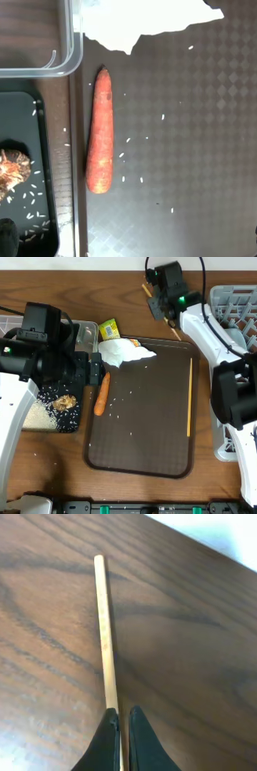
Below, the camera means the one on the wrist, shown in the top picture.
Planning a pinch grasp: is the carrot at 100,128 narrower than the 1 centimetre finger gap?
no

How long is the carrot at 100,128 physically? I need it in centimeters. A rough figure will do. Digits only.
14

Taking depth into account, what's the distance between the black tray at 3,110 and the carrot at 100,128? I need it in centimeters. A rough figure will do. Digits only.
10

